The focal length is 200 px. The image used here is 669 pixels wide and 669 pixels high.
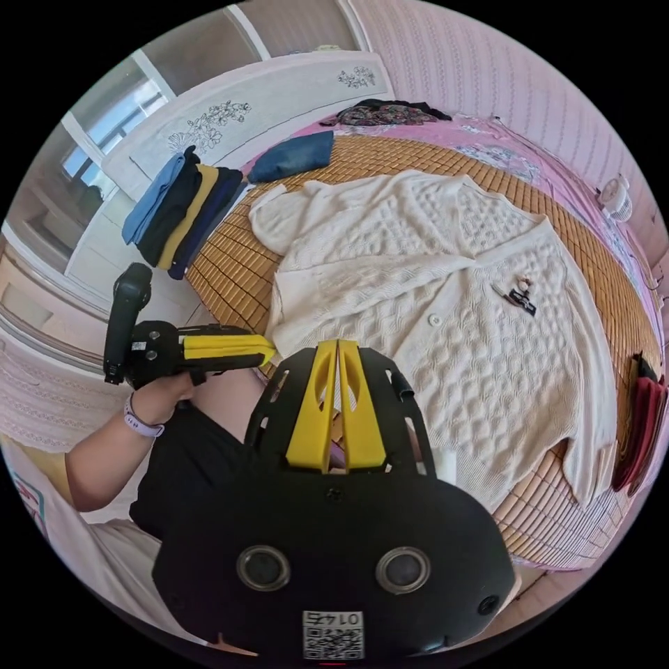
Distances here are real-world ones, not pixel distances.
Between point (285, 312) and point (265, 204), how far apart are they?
376 mm

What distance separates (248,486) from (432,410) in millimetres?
228

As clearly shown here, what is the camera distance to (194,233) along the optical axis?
0.45 meters

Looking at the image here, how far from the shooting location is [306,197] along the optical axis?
410 millimetres

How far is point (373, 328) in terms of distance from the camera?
26.6 cm

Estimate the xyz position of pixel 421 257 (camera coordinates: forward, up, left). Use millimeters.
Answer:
(283, 133, -139)

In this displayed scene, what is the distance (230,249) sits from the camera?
0.43 metres

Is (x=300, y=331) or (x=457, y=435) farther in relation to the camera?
(x=300, y=331)

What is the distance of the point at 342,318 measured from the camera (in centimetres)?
28.2

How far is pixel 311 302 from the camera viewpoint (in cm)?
30.3

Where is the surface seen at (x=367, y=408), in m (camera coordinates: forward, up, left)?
(0.074, -0.027, -0.013)

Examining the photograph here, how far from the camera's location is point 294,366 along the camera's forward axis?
0.10 meters

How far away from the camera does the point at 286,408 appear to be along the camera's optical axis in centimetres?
7.4

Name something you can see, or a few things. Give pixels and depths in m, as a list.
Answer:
- cardigan (446, 334): 0.238 m

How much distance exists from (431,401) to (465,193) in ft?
1.55

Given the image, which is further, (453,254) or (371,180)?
(371,180)

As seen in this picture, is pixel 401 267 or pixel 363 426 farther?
pixel 401 267

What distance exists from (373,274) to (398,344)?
0.391ft
